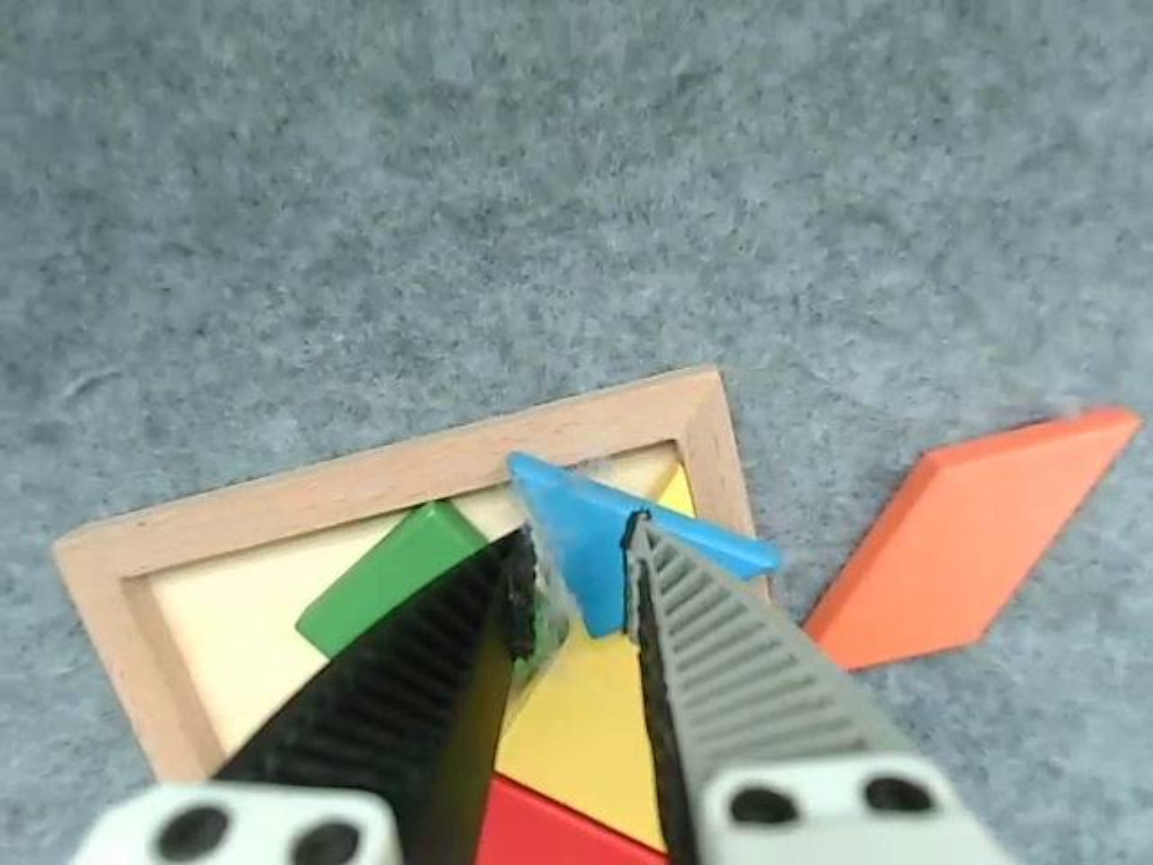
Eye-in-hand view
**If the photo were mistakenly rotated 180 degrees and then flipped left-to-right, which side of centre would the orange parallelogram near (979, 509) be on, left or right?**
Right

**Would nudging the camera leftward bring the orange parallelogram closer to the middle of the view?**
No

